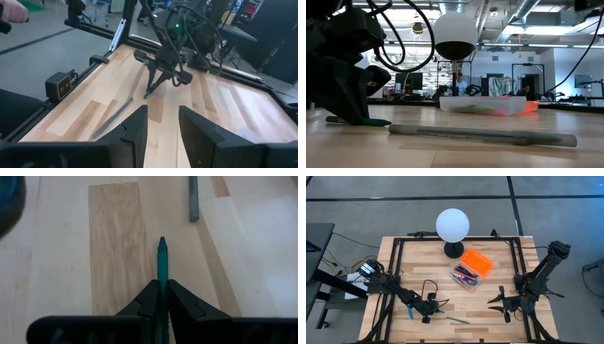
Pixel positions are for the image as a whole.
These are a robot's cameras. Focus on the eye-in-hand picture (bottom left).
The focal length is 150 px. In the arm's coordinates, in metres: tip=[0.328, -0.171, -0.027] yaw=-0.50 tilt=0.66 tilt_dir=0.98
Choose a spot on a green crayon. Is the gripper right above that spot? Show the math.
Green crayon: at (161, 255)
Spot straight below the gripper: (164, 288)
Gap right in the image: about -0.005 m
Gap up in the image: about 0.015 m
Image right, in the arm's axes = (cos(yaw), sin(yaw)) = (cos(-0.50), sin(-0.50)) = (0.878, -0.479)
Image up, in the arm's axes = (-sin(yaw), cos(yaw)) = (0.479, 0.878)
Move = gap right * image right + gap up * image up = -0.005 * (0.878, -0.479) + 0.015 * (0.479, 0.878) = (0.003, 0.016) m
New position = tip + move = (0.328, -0.171) + (0.003, 0.016) = (0.331, -0.155) m
Distance to move = sqrt(0.003^2 + 0.016^2) = 0.016 m
Lined up (within 0.02 m)? 0.016 < 0.02, so yes
